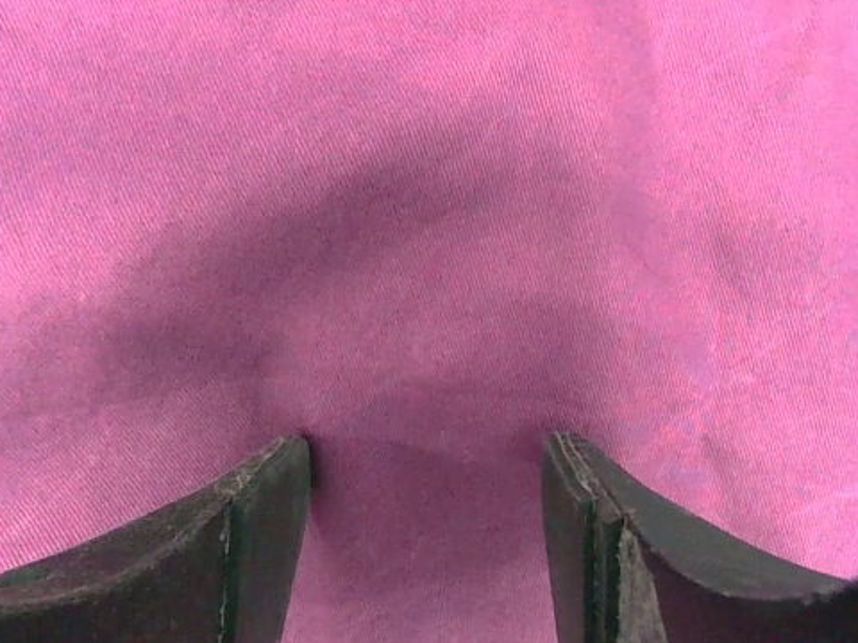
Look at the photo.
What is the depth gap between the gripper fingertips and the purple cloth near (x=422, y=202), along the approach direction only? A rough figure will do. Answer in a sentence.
Along the gripper's pointing direction, the purple cloth near (x=422, y=202) lies ahead of the fingertips by 3 cm.
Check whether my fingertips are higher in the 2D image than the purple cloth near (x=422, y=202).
No.
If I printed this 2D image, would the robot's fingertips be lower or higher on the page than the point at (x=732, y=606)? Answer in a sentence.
In the 2D image, the robot's fingertips appear higher than the point at (x=732, y=606).
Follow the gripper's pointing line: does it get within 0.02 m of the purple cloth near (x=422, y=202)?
No
